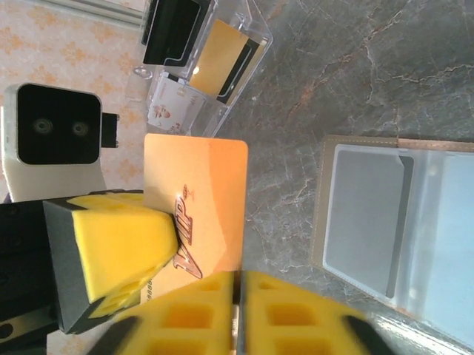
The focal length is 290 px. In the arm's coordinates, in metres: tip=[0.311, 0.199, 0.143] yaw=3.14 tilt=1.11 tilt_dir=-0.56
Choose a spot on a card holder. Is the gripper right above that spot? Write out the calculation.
Card holder: at (400, 214)
Where the gripper would land: (433, 244)
Error right in the picture ≈ -0.018 m
Error up in the picture ≈ 0.014 m
Picture right, in the arm's axes = (cos(yaw), sin(yaw)) = (cos(3.14), sin(3.14)) = (-1.000, 0.002)
Picture up, in the arm's axes = (-sin(yaw), cos(yaw)) = (-0.002, -1.000)
Move = error right × picture right + error up × picture up = -0.018 × (-1.000, 0.002) + 0.014 × (-0.002, -1.000) = (0.018, -0.014) m
Goal = tip + move = (0.311, 0.199) + (0.018, -0.014) = (0.329, 0.185) m
Distance to move = √(0.018² + (-0.014)²) = 0.023 m
Lined up (within 0.02 m)? 0.023 ≥ 0.02, so no
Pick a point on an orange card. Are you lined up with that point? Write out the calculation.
Orange card: at (201, 186)
Where the gripper would land: (433, 244)
Error right in the picture ≈ -0.015 m
Error up in the picture ≈ 0.031 m
Picture right, in the arm's axes = (cos(yaw), sin(yaw)) = (cos(3.14), sin(3.14)) = (-1.000, 0.002)
Picture up, in the arm's axes = (-sin(yaw), cos(yaw)) = (-0.002, -1.000)
Move = error right × picture right + error up × picture up = -0.015 × (-1.000, 0.002) + 0.031 × (-0.002, -1.000) = (0.015, -0.031) m
Goal = tip + move = (0.311, 0.199) + (0.015, -0.031) = (0.326, 0.168) m
Distance to move = √(0.015² + (-0.031)²) = 0.034 m
Lined up (within 0.02 m)? 0.034 ≥ 0.02, so no
